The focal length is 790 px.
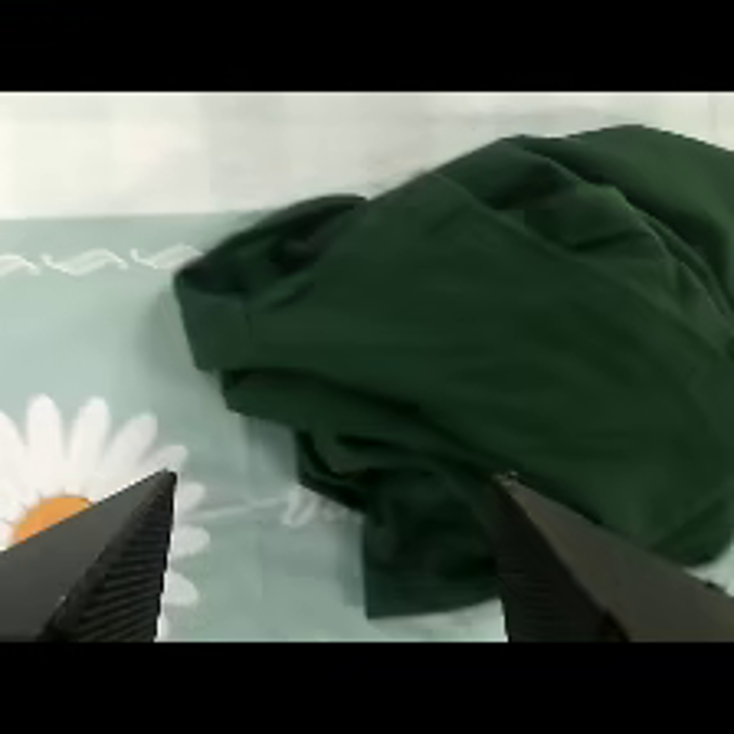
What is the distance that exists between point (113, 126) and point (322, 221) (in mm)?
98

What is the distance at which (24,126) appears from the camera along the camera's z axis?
315 millimetres

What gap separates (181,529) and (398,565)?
0.335 ft

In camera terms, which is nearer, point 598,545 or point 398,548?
point 598,545

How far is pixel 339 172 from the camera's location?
0.375 m

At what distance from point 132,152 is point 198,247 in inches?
1.87

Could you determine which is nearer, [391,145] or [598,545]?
[598,545]

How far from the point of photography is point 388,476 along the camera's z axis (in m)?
0.357

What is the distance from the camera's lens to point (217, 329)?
327mm

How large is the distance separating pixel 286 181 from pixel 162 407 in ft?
0.390

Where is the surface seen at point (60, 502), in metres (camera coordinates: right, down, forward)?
(-0.113, 0.050, 0.316)

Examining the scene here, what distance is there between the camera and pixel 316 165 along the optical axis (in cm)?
37.0

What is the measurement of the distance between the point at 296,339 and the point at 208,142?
10.1 cm

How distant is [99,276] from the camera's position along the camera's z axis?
0.326m

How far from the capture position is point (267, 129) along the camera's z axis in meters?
0.360

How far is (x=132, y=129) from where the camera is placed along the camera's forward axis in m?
0.333

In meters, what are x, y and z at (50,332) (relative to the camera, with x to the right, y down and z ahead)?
(-0.117, -0.019, 0.316)

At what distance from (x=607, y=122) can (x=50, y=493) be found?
357 millimetres

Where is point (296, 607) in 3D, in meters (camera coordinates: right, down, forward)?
(-0.021, 0.105, 0.361)

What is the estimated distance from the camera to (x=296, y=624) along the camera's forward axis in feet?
1.183

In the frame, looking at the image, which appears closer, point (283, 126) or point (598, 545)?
point (598, 545)
